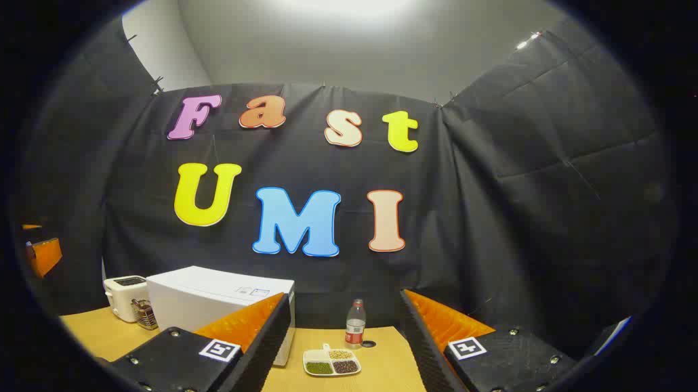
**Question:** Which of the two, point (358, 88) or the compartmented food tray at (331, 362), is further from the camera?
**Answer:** Point (358, 88) is the farther one.

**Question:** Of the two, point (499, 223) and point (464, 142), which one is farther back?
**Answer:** That's point (464, 142).

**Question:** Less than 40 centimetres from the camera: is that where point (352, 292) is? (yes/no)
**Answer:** No

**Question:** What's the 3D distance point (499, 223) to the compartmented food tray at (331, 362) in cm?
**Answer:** It's about 83.3 centimetres.

